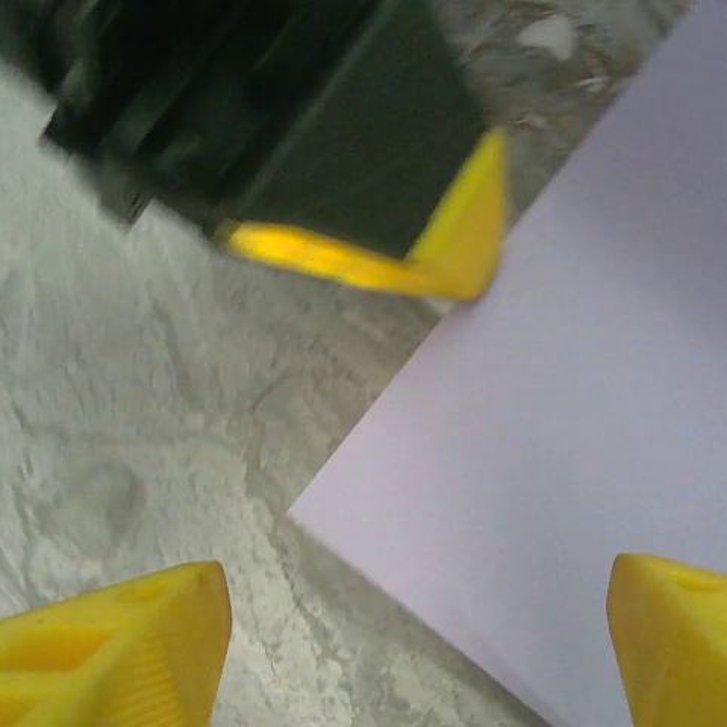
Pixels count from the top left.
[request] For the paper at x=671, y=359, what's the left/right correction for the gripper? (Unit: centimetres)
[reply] 7.0cm to the right.
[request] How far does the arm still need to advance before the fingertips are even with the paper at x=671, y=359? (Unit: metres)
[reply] Approximately 0.076m.
